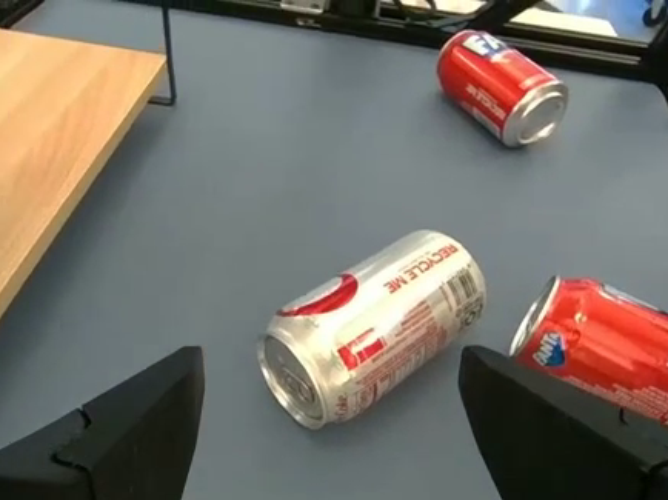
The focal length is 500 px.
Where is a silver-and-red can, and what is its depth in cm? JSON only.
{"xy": [513, 94], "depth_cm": 42.1}
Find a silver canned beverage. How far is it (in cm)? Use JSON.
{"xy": [354, 336], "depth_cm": 22.9}
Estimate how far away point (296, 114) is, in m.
0.46
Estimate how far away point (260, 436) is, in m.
0.26
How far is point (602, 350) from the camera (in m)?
0.25
